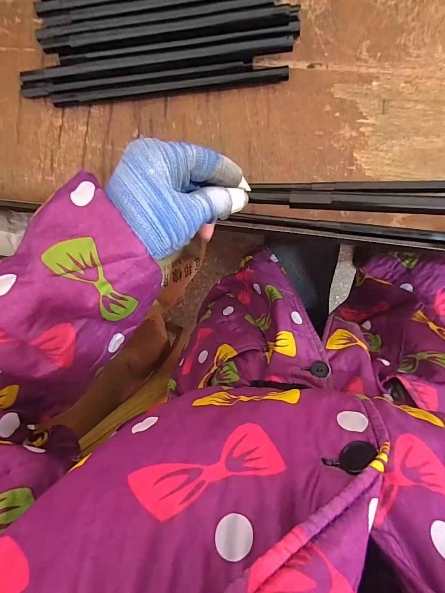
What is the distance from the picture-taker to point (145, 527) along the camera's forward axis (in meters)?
0.133

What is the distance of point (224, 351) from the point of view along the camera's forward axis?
373 millimetres

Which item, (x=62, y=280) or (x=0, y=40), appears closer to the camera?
(x=62, y=280)

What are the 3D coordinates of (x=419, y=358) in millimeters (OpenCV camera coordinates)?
(215, 68, 342)

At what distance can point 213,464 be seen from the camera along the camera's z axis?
0.521 feet

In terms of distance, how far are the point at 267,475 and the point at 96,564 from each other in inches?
3.18

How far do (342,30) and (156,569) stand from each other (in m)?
0.409

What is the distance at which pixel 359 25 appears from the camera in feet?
0.933

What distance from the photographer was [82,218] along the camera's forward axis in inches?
7.45

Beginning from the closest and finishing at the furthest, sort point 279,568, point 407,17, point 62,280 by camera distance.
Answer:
point 279,568 → point 62,280 → point 407,17

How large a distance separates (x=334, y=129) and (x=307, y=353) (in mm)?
226

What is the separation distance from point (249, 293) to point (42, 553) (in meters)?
0.354

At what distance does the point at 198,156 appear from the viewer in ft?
0.663

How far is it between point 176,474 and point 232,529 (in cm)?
3.4

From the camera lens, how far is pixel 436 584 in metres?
0.121

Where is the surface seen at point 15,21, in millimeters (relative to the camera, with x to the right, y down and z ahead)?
(-211, -281, 321)

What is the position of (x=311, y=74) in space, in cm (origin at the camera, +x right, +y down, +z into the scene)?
(8.3, -20.7, 29.3)

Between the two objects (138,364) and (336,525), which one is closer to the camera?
(336,525)

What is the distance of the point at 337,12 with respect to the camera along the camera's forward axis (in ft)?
0.937

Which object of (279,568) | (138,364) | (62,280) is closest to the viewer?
(279,568)

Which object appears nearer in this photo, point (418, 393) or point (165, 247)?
point (165, 247)

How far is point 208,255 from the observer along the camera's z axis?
0.950 metres

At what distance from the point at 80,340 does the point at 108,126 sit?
227 mm
